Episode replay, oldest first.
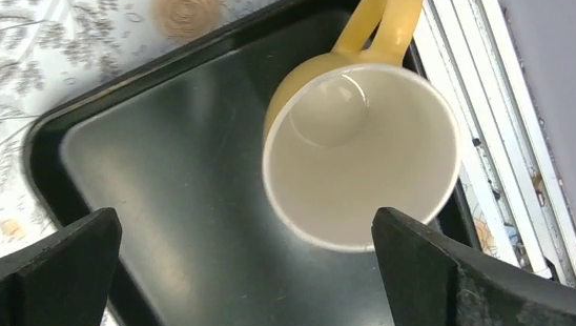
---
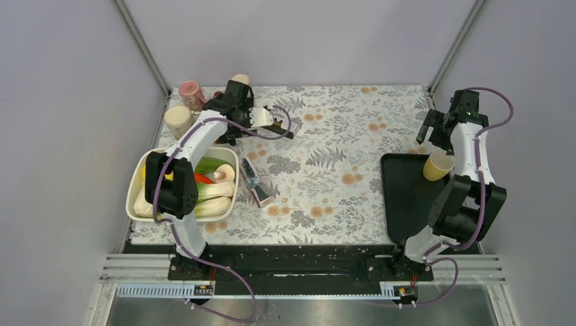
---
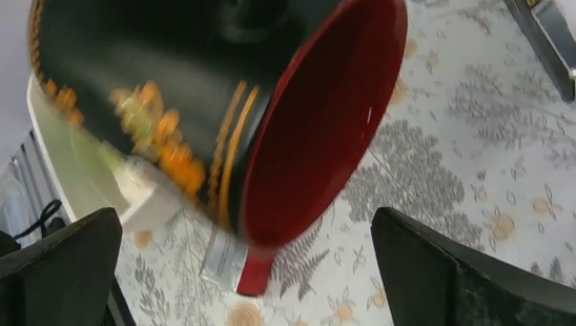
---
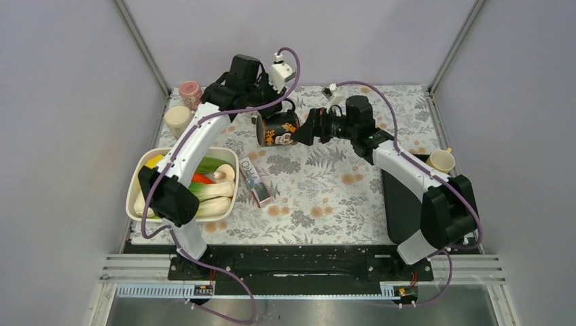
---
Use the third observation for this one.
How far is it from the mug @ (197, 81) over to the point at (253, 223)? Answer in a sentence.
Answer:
That's roughly 55 mm.
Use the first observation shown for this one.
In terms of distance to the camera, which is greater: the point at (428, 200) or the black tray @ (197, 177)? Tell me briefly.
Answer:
The black tray @ (197, 177).
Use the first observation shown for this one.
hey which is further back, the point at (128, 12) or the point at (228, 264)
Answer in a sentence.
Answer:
The point at (228, 264) sits farther back.
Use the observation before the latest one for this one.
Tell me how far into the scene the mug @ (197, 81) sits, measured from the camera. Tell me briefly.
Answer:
128 mm or so.
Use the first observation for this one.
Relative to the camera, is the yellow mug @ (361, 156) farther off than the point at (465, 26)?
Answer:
No.
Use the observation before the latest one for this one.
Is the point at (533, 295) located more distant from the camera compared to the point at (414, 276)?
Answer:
No.
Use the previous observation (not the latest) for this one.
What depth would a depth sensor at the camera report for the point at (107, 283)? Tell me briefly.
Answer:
Looks like 131 mm.
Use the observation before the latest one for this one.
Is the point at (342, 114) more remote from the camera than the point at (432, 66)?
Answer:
No.
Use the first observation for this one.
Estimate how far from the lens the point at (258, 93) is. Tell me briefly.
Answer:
Around 280 mm.
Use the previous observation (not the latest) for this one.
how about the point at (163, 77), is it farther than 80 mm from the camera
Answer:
Yes.
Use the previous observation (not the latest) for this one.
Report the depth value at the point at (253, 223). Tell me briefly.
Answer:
Somewhere near 157 mm.
